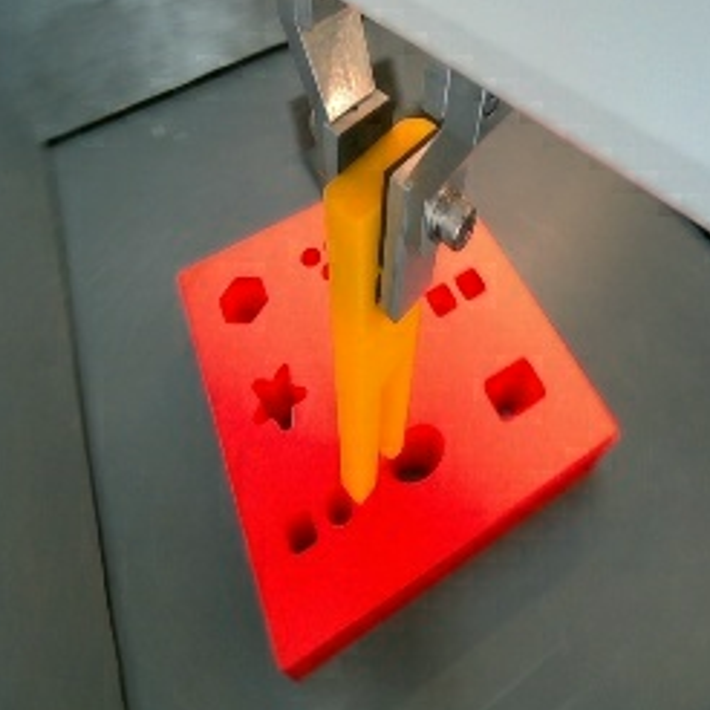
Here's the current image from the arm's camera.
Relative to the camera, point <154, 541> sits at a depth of 0.312m.
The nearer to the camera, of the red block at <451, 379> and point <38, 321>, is the red block at <451, 379>.
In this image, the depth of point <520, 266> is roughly 0.402m.
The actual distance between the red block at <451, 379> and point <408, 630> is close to 0.123m.
